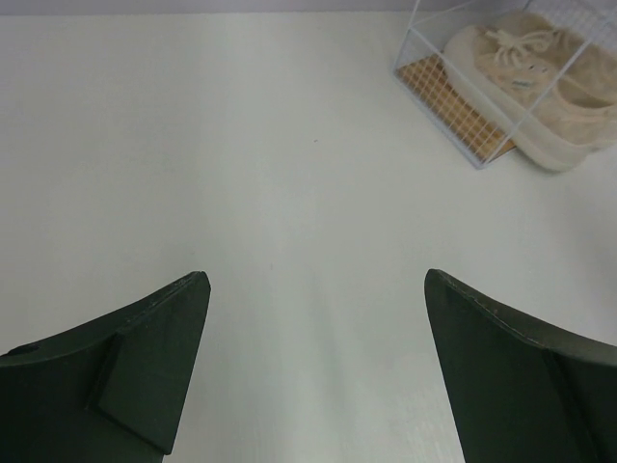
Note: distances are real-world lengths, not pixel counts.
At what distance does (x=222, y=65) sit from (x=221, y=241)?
26.9 cm

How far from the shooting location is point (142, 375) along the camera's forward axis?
0.309 ft

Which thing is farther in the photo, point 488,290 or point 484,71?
point 484,71

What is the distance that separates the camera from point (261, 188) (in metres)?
0.445

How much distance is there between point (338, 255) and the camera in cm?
42.0

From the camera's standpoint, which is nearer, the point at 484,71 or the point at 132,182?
the point at 132,182

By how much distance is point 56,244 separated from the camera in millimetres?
386

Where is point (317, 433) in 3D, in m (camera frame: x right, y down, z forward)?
(0.004, 0.183, 0.341)

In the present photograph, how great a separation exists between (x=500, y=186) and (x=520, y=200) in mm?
29

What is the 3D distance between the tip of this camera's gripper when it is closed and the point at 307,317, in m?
0.246

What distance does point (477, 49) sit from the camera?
1.662 ft

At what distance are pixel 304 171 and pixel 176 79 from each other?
21.9cm

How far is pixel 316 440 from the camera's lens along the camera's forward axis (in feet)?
1.110

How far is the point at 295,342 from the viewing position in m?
0.373

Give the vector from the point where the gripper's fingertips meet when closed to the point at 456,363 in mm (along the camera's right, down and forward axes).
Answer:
(43, 21, -34)

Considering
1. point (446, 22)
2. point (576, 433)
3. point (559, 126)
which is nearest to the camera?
point (576, 433)

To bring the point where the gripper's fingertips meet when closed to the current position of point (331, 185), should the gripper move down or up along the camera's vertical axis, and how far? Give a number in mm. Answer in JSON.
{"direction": "up", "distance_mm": 75}

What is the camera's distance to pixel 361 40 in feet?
1.902

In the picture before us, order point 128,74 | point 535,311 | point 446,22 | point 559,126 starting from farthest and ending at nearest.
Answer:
point 446,22 > point 128,74 > point 559,126 > point 535,311

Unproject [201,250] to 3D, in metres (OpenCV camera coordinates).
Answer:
(-0.120, 0.019, 0.403)

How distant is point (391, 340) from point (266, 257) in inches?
6.21

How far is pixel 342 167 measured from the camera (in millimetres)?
473

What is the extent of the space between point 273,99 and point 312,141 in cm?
8.4

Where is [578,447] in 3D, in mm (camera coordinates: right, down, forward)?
(46, 37, 65)

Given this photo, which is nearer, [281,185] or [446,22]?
[281,185]

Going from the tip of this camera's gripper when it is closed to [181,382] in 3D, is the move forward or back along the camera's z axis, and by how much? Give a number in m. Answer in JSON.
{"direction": "back", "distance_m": 0.029}

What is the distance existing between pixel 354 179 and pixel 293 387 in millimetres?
249
